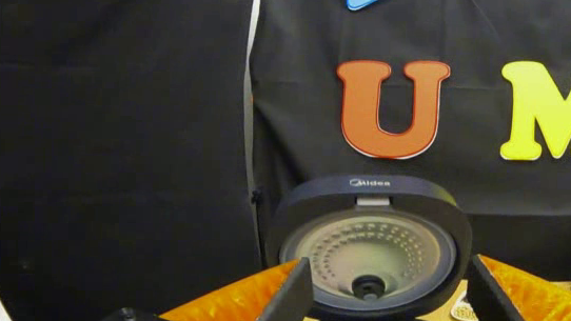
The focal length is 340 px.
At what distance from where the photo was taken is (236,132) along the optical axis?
1019mm

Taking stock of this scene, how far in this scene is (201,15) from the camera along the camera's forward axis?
860 mm

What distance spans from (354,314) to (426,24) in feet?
2.57

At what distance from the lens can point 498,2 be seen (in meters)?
0.64

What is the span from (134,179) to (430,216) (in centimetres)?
76.8

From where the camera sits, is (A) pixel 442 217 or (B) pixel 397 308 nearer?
(A) pixel 442 217

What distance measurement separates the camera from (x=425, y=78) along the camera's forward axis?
2.531 ft

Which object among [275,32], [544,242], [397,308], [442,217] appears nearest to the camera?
[442,217]

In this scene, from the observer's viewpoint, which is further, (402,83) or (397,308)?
(402,83)

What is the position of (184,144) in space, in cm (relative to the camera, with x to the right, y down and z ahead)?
(-28.6, -4.1, 91.8)

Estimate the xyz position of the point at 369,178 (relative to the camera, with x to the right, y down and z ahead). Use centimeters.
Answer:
(7.4, 1.9, 29.2)

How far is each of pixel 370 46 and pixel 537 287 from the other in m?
0.86

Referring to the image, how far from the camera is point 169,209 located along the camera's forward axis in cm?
90.7

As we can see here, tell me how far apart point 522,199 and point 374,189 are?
64.9cm

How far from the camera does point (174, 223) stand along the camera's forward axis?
0.92 m

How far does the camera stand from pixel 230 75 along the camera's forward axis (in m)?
0.97

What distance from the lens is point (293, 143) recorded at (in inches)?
38.29

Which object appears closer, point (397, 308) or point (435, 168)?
point (397, 308)

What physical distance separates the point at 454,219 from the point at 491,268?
0.17 meters

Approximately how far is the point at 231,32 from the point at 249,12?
0.333ft

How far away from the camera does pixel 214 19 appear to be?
2.913 ft

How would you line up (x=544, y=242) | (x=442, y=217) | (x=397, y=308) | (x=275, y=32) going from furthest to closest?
(x=275, y=32) > (x=544, y=242) > (x=397, y=308) > (x=442, y=217)

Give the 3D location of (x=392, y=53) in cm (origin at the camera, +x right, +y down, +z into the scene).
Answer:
(27.3, -32.3, 81.2)
